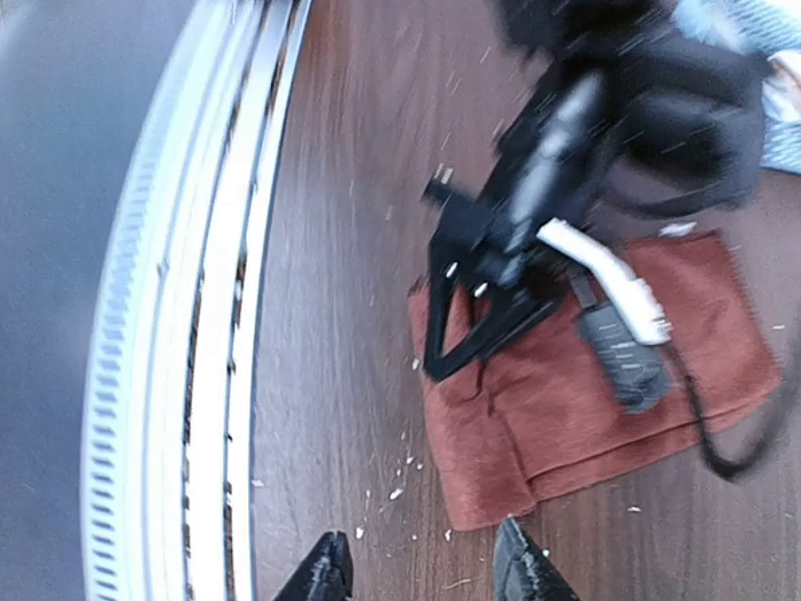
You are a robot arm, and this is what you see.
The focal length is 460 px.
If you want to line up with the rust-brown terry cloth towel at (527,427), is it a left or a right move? right
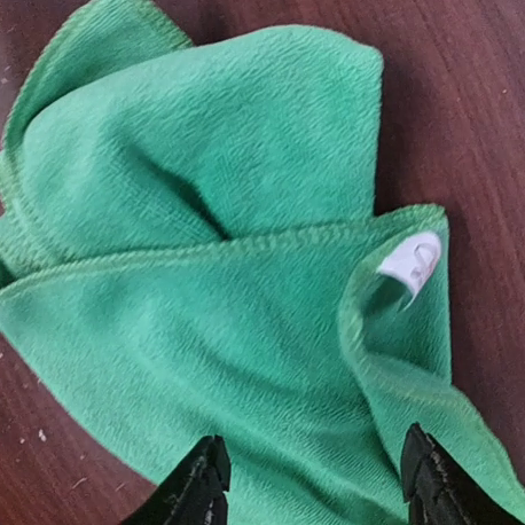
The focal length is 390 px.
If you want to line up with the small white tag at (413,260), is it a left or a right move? right
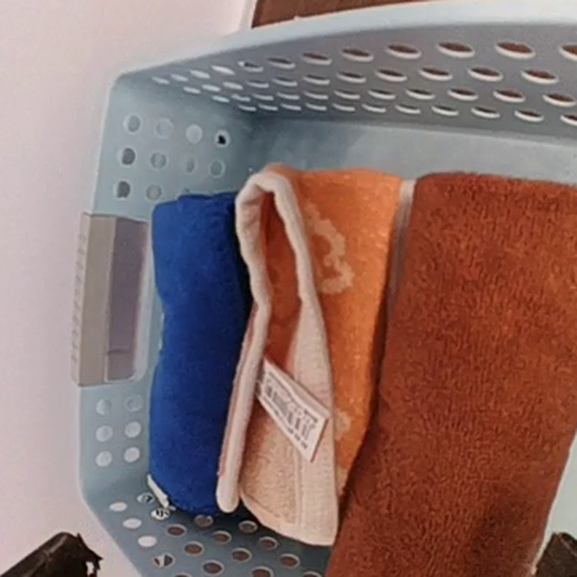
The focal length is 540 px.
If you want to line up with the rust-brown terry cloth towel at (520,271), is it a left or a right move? right
